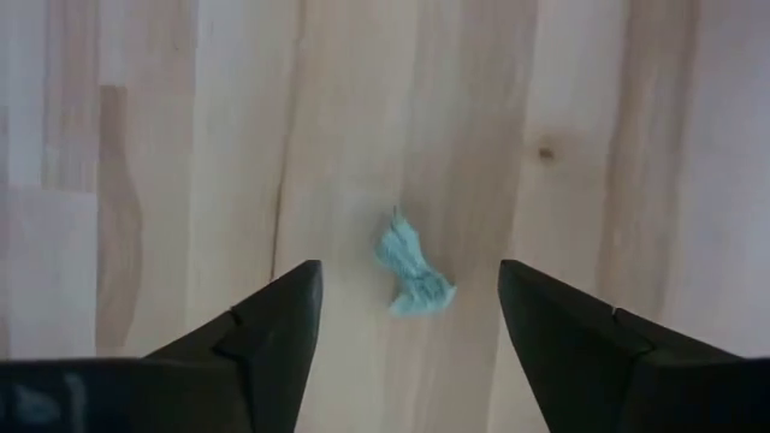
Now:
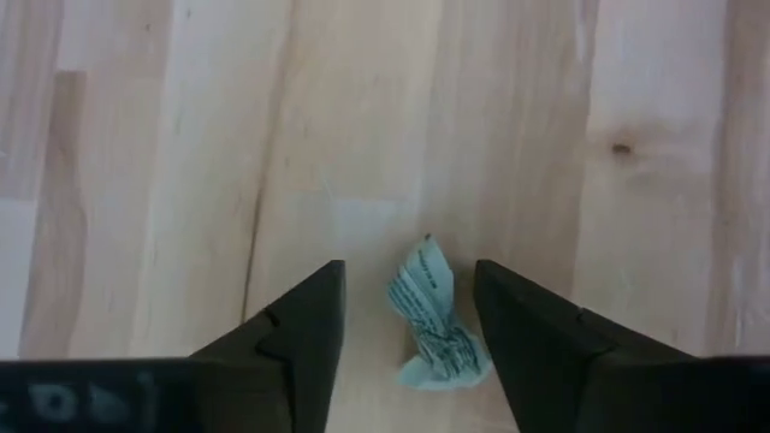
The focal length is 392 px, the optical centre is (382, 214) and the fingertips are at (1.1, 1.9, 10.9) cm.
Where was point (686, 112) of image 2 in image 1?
[592, 120]
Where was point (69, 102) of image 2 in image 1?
[114, 113]
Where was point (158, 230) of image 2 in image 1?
[199, 216]
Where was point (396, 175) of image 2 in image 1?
[381, 172]
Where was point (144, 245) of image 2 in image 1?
[190, 228]
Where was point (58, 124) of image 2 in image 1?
[107, 129]
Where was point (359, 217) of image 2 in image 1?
[354, 203]
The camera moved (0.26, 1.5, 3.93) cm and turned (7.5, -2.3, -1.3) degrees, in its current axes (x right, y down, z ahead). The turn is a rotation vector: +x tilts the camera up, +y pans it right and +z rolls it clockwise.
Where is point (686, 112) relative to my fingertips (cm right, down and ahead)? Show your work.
In image 1: (592, 120)
Lens distortion: small
Corrected for the turn = (592, 120) rotated by (-7.5, 2.3, 1.3) degrees = (609, 176)
Disparity in x = 609 - 686 = -77 px
Pixels from centre = 609 - 382 = 227 px
Depth = (focal length · move right - pixels from centre · move ahead) / disparity = (392 · 0.26 - 227 · 3.93) / (-77) = (101.92 - 892.11) / (-77) = -790.19 / (-77) = 10.3 cm
Right of the camera = (x - centre x) · depth / focal length = (686 - 382) · 10.3 / 392 = 8.0 cm
Down from the camera = (y - centre y) · depth / focal length = (112 - 214) · 10.3 / 392 = -2.7 cm
From the fingertips = (right, down, depth) - fingertips = (8.0, -2.7, 10.3) - (1.1, 1.9, 10.9) = (6.9, -4.6, -0.6) cm
Between the fingers? no
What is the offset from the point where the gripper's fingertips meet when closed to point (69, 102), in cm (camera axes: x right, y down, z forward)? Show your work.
In image 1: (114, 113)
Lens distortion: small
Corrected for the turn = (114, 113) rotated by (-7.5, 2.3, 1.3) degrees = (144, 163)
Disparity in x = 144 - 69 = 75 px
Pixels from centre = 144 - 382 = -238 px
Depth = (focal length · move right - pixels from centre · move ahead) / disparity = (392 · 0.26 - (-238) · 3.93) / 75 = (101.92 - (-935.34)) / 75 = 1037.26 / 75 = 13.8 cm
Right of the camera ≈ -11.2 cm
Down from the camera ≈ -4.0 cm
From the fingertips = (right, down, depth) - fingertips = (-11.2, -4.0, 13.8) - (1.1, 1.9, 10.9) = (-12.3, -5.9, 2.9) cm
Between the fingers? no
